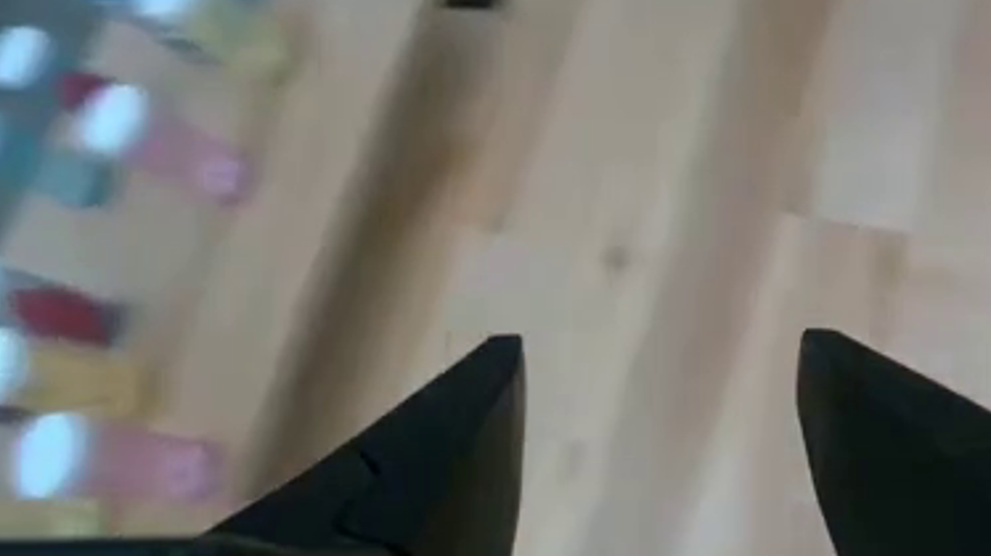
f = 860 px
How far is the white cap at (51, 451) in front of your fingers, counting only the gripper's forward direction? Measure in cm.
about 12.8 cm
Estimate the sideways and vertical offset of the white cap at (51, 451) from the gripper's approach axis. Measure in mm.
left by 175 mm / down by 102 mm
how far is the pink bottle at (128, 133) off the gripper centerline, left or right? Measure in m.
left by 0.173 m
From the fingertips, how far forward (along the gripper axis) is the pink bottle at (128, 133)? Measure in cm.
about 20.1 cm
